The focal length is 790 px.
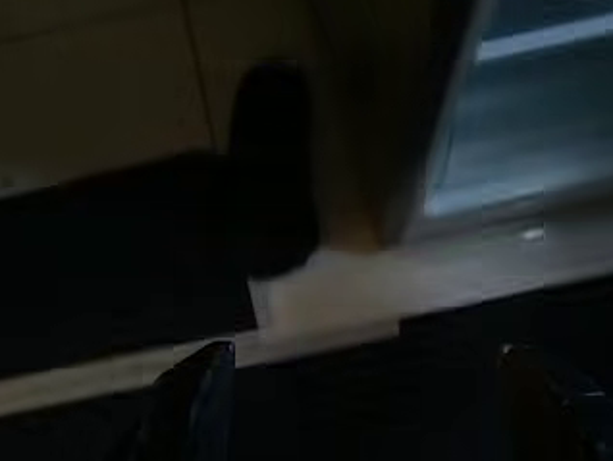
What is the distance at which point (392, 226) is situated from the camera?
0.751 metres

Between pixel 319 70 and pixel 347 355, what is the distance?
317 mm

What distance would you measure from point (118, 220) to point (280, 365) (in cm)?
23.2

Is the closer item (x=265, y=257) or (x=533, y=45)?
(x=533, y=45)

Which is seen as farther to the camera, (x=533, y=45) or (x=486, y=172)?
(x=486, y=172)

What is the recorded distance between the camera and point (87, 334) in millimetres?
798

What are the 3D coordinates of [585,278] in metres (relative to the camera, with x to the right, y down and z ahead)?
(0.285, 0.050, 0.806)

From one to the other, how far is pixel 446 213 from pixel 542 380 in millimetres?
651

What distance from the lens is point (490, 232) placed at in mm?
821

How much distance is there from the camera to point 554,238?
0.820m

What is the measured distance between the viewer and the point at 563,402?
89 mm

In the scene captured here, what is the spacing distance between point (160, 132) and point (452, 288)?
356 mm

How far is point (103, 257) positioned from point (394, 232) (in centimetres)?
30.4

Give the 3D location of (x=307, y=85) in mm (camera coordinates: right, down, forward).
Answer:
(1, -157, 871)

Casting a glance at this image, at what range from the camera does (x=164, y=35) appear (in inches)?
35.88

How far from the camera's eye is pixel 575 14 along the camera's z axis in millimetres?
525

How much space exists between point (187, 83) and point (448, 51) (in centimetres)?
49.0

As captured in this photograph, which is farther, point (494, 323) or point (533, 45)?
point (494, 323)

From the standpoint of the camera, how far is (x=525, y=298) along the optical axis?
0.799 m

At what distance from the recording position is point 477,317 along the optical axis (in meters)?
0.794

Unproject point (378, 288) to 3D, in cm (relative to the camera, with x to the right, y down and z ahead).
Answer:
(7.4, 5.9, 80.5)
